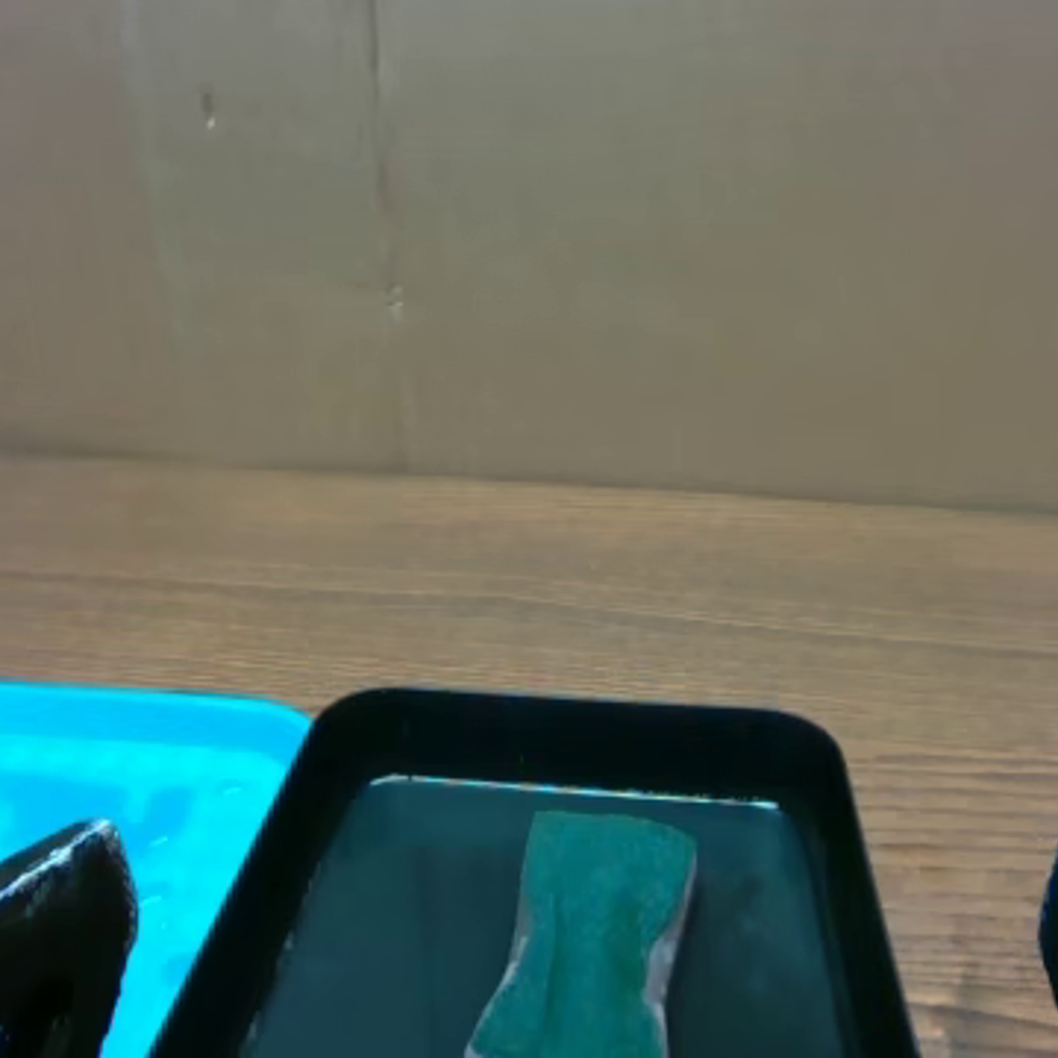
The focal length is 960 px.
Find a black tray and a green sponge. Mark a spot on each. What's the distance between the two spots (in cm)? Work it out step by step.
Black tray: pixel (360, 944), depth ≈ 29.9 cm
Green sponge: pixel (606, 883), depth ≈ 28.8 cm
Offset in the image plane ≈ 8.1 cm
Depth offset = 29.9 - 28.8 = 1.1 cm
Total distance = √(offset in the image plane² + depth offset²) = √(8.1² + 1.1²) = 8.2 cm
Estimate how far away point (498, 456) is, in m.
0.643
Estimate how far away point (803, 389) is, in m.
0.604
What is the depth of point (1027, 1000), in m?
0.290
